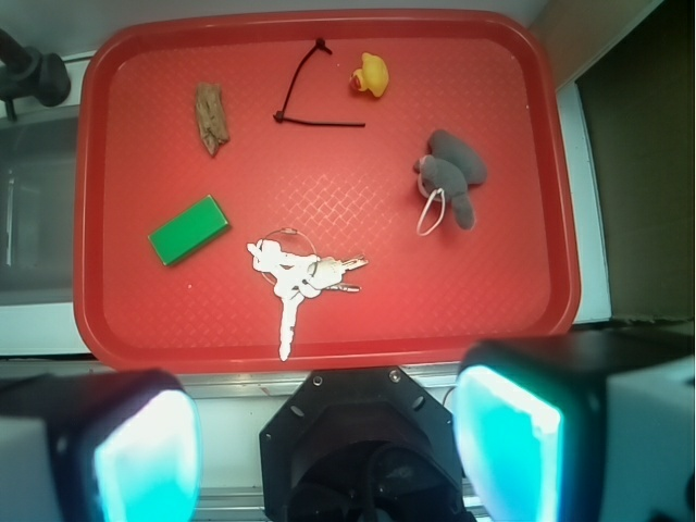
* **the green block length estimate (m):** 0.068
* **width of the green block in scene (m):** 0.034
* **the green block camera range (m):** 0.313
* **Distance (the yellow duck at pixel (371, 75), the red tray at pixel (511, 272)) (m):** 0.218
